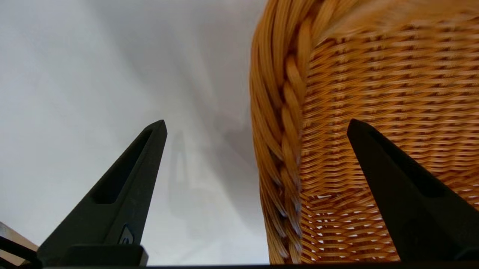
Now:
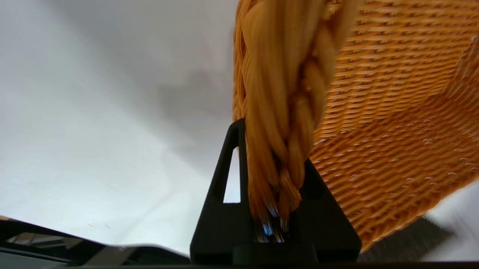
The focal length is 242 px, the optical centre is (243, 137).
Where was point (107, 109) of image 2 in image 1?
[177, 180]
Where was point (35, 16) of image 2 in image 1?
[151, 106]
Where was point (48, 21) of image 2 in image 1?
[158, 110]
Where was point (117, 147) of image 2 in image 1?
[174, 214]
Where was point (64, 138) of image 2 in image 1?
hidden
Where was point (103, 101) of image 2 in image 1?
[176, 173]
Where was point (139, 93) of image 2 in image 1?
[208, 171]
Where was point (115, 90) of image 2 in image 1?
[189, 166]
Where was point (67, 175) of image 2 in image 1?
hidden
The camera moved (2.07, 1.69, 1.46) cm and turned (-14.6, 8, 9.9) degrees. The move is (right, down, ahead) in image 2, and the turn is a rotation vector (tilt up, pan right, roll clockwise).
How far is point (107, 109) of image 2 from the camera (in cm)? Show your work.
In image 1: (177, 180)
Lens distortion: small
Without the rotation = (177, 180) rotated by (14.6, -8, -9.9) degrees = (144, 133)
Parallax in x = 144 - 107 = 37 px
Pixels from centre = 144 - 243 = -99 px
Depth = (focal length × move right - pixels from centre × move ahead) / parallax = (242 × 2.07 - (-99) × 1.46) / 37 = (500.94 - (-144.54)) / 37 = 645.48 / 37 = 17.4 cm
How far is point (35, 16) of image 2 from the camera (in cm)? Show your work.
In image 1: (151, 106)
Lens distortion: small
Without the rotation = (151, 106) rotated by (14.6, -8, -9.9) degrees = (92, 58)
Parallax in x = 92 - 35 = 57 px
Pixels from centre = 92 - 243 = -151 px
Depth = (focal length × move right - pixels from centre × move ahead) / parallax = (242 × 2.07 - (-151) × 1.46) / 57 = (500.94 - (-220.46)) / 57 = 721.4 / 57 = 12.7 cm
